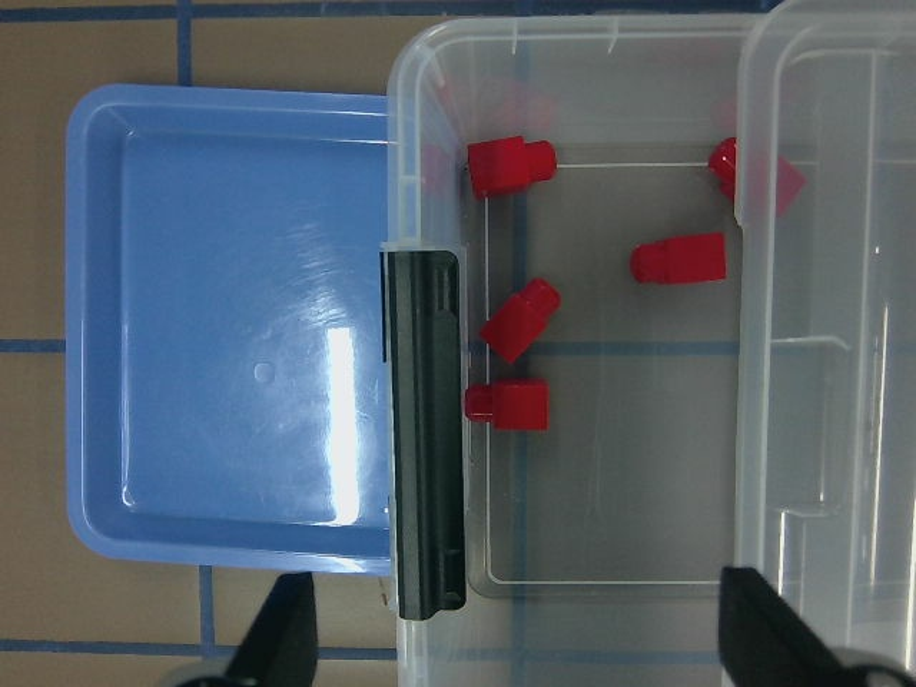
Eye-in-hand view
Query: Check whether the red block near (513, 404) sits less than 17 centimetres away from the jaw tips.
Result: Nope
